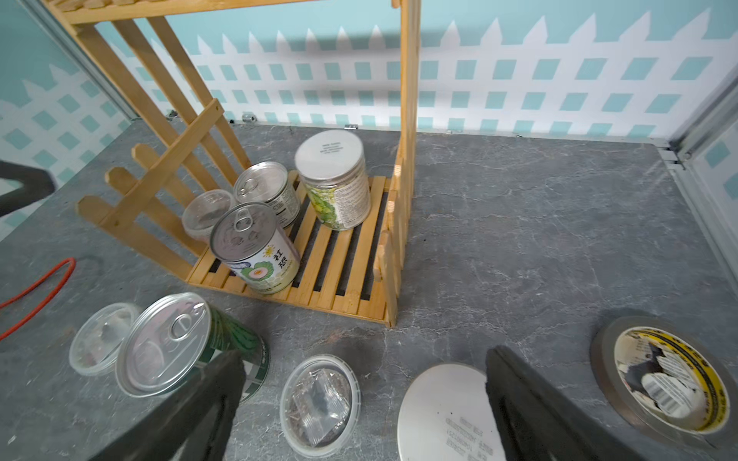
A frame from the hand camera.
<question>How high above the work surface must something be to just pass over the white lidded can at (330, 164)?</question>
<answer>Around 4.7 inches</answer>
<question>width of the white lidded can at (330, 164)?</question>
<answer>Around 3.0 inches</answer>
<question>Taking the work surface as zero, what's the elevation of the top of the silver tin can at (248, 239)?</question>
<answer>Around 4.1 inches</answer>
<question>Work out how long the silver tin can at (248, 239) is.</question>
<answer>Around 4.3 inches</answer>
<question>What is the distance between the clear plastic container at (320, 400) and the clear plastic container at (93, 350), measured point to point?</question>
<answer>Around 10.2 inches</answer>
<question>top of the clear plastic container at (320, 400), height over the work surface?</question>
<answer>Around 2.6 inches</answer>
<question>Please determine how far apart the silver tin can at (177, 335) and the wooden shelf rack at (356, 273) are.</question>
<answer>Around 7.5 inches</answer>
